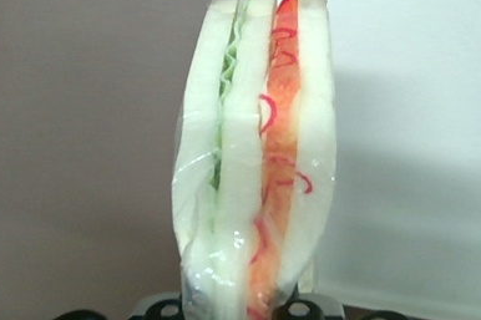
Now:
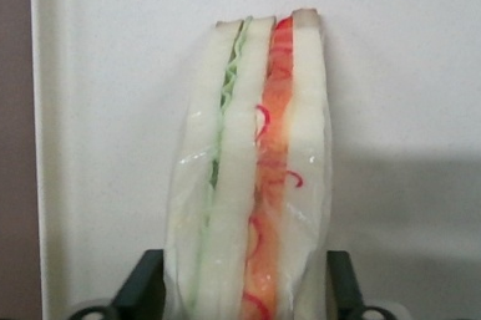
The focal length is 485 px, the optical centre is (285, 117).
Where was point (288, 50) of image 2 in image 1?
moved
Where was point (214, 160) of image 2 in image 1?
moved
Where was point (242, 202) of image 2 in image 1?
moved
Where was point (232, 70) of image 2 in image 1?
moved
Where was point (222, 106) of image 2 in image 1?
moved
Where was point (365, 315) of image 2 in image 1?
on the gripper
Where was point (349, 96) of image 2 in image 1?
[418, 96]
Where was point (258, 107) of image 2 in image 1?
moved
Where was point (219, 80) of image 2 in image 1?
moved
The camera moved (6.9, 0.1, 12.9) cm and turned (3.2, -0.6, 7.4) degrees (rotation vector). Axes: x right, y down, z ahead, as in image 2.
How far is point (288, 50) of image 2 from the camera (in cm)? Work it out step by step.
Same point in image 1: it moved, so can't triangulate
Depth ≈ 18.0 cm
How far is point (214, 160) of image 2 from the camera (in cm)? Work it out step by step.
Same point in image 1: it moved, so can't triangulate
Depth ≈ 15.2 cm
